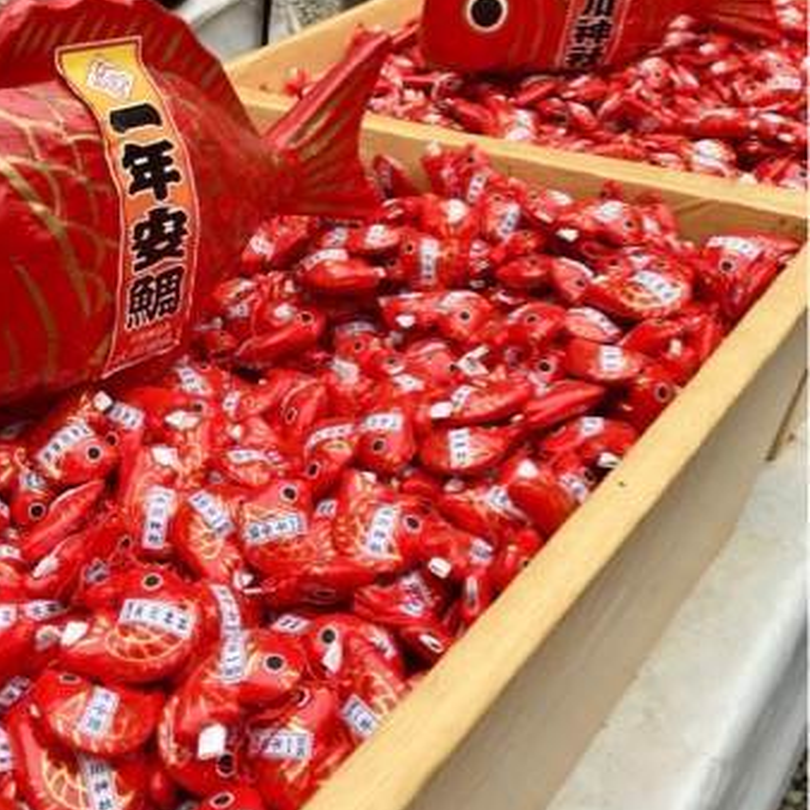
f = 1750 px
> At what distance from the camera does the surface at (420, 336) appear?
136 cm.
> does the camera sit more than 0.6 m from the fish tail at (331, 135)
Yes.
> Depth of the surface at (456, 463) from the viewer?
122 cm.
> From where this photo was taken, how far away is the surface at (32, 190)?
118 cm.
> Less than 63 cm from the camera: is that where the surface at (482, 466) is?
No.
